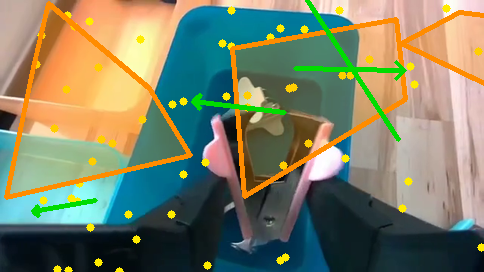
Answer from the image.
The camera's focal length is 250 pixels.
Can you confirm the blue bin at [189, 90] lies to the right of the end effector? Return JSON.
{"result": false}
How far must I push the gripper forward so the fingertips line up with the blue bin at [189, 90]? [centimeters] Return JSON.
{"result_cm": 10.5}
